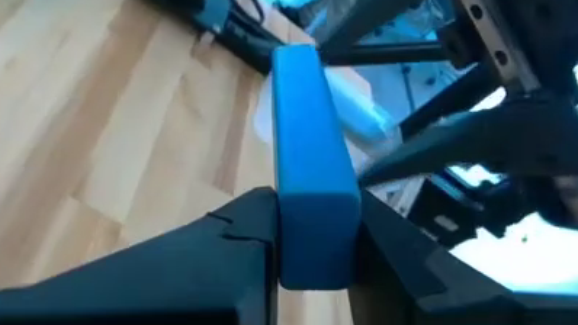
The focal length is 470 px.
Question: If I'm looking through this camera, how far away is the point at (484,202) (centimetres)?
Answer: 79 centimetres

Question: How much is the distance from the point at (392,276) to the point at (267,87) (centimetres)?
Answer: 51 centimetres

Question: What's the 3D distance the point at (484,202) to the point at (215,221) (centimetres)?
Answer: 78 centimetres

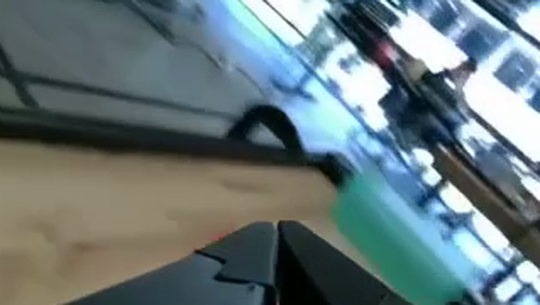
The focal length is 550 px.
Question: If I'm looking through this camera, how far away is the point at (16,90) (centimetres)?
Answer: 203 centimetres

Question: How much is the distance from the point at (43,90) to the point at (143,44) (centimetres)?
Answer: 131 centimetres

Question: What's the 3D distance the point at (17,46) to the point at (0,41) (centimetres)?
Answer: 8 centimetres

